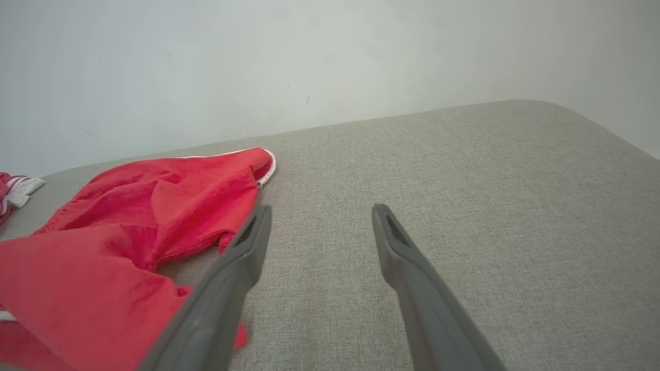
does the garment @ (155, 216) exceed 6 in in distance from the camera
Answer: yep
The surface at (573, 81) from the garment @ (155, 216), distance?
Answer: 29.3 in
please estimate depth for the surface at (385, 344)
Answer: 6.1 in
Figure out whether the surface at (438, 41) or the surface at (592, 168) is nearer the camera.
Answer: the surface at (592, 168)
